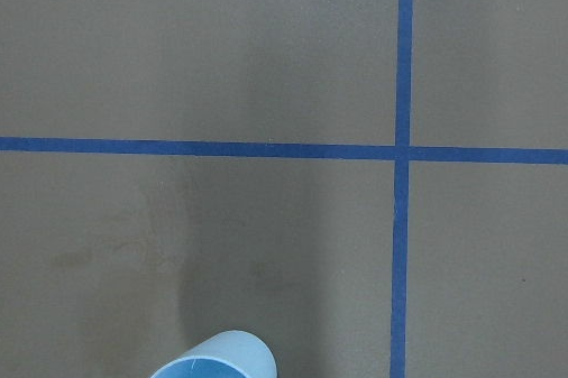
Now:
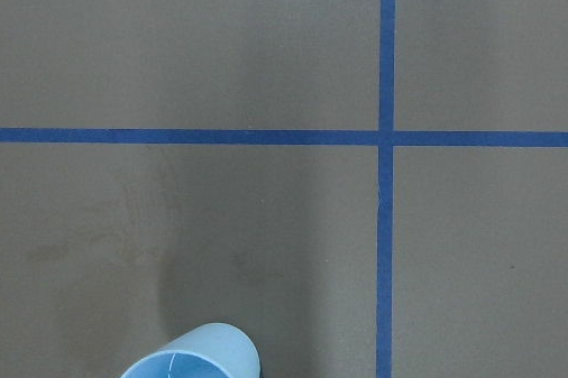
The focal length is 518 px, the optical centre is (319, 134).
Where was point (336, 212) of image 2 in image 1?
[352, 224]
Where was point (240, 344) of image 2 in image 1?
[259, 351]
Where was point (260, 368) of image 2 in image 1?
[278, 375]
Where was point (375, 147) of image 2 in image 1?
[392, 162]
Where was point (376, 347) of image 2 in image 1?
[390, 356]
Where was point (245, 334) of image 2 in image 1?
[263, 342]
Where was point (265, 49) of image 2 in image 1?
[286, 66]
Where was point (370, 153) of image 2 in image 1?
[387, 167]
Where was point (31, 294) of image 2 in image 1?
[55, 300]
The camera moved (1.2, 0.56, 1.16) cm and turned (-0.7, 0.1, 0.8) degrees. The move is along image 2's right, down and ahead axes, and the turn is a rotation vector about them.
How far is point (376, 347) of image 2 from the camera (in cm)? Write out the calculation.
Match in image 1: (390, 356)
Lens distortion: small
With the camera's turn undone = (390, 356) rotated by (0.7, -0.1, -0.8) degrees = (392, 347)
Parallax in x = 392 − 376 = 16 px
Pixels from centre = 392 − 319 = 73 px
Depth = (focal length × move right − pixels from centre × move ahead) / parallax = (518 × 1.2 − 73 × 1.16) / 16 = (621.6 − 84.68) / 16 = 536.92 / 16 = 33.6 cm
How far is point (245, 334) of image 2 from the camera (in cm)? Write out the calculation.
Match in image 1: (263, 342)
Lens distortion: small
With the camera's turn undone = (263, 342) rotated by (0.7, -0.1, -0.8) degrees = (265, 335)
Parallax in x = 265 − 245 = 20 px
Pixels from centre = 265 − 319 = -54 px
Depth = (focal length × move right − pixels from centre × move ahead) / parallax = (518 × 1.2 − (-54) × 1.16) / 20 = (621.6 − (-62.64)) / 20 = 684.24 / 20 = 34.2 cm
